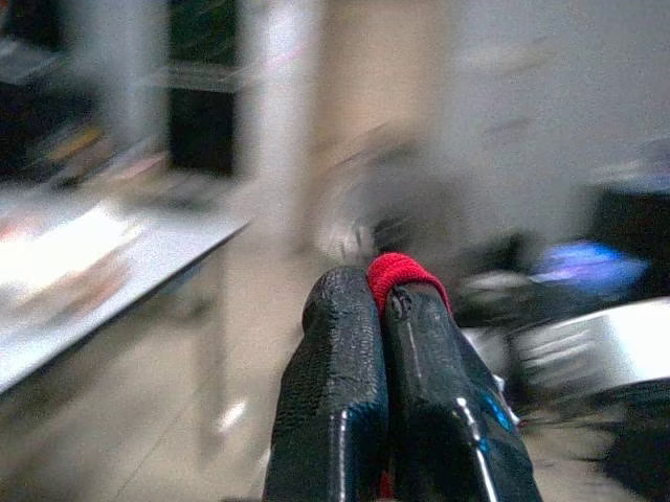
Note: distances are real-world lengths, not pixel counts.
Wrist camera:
(1) How much distance lies between the point at (461,354) and the point at (410,337), point to point?
Solution: The vector from the point at (461,354) to the point at (410,337) has a length of 0.8 centimeters.
(2) Where along the depth axis is the point at (395,365), counting from the camera?
Solution: The distance from the camera to the point at (395,365) is 6.6 centimeters.
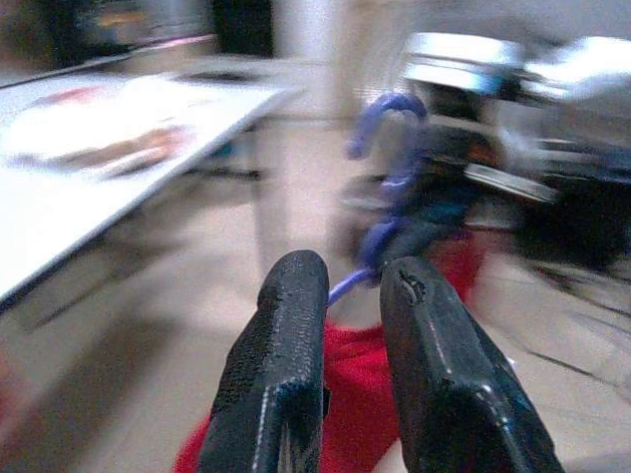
(3) How much distance lies between the point at (455,324) and the point at (44,282), point to point?
Solution: The vector from the point at (455,324) to the point at (44,282) has a length of 45.1 centimeters.
(4) Where along the depth axis is the point at (91,165), counting from the camera?
Solution: The distance from the camera to the point at (91,165) is 58.4 centimeters.
